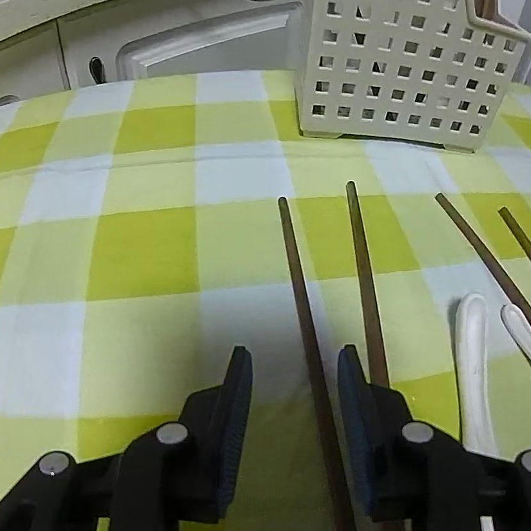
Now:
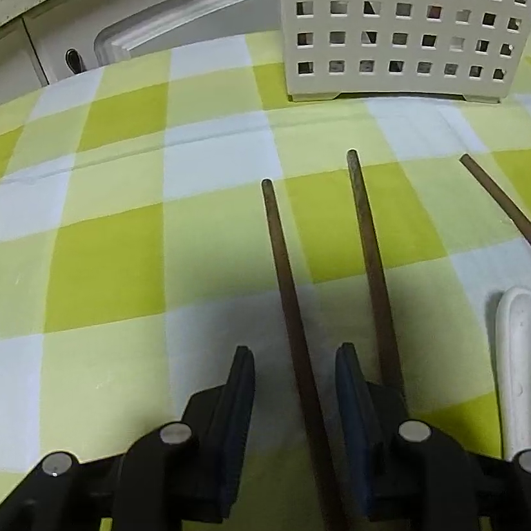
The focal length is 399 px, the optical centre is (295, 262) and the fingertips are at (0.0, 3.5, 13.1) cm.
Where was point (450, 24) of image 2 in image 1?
[440, 86]
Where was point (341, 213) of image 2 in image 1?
[340, 230]
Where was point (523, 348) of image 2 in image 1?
[477, 340]
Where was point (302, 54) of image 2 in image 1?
[318, 98]
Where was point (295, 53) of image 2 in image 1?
[312, 97]
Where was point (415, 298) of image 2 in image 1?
[395, 297]
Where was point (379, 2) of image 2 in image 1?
[385, 64]
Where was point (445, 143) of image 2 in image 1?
[424, 183]
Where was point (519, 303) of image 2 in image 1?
[474, 305]
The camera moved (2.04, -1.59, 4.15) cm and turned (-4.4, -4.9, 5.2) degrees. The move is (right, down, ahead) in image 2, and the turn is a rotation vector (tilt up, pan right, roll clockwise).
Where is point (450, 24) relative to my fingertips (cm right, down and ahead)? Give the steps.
Same point in image 1: (440, 86)
Lens distortion: too large to triangulate
Depth by eye ≈ 17.2 cm
Right of the camera ≈ 8.2 cm
Down from the camera ≈ -12.6 cm
Offset = (right, down, depth) - fingertips = (8.2, -12.6, 17.2) - (0.0, 3.5, 13.1) = (8.2, -16.1, 4.1) cm
Between the fingers? no
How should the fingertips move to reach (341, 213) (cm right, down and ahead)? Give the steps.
Same point in image 1: (340, 230)
Lens distortion: small
Corrected for the turn = (340, 230) rotated by (4.4, 4.9, -5.2) degrees = (371, 193)
Disparity in x = 371 - 341 = 30 px
Pixels from centre = 371 - 295 = 76 px
Depth = (focal length × move right - pixels from centre × move ahead) / disparity = (399 × 2.04 - 76 × 4.15) / 30 = (813.96 - 315.4) / 30 = 498.56 / 30 = 16.6 cm
Right of the camera = (x - centre x) × depth / focal length = (341 - 295) × 16.6 / 399 = 1.9 cm
Down from the camera = (y - centre y) × depth / focal length = (213 - 262) × 16.6 / 399 = -2.0 cm
Offset = (right, down, depth) - fingertips = (1.9, -2.0, 16.6) - (0.0, 3.5, 13.1) = (1.9, -5.5, 3.5) cm
Between the fingers? no
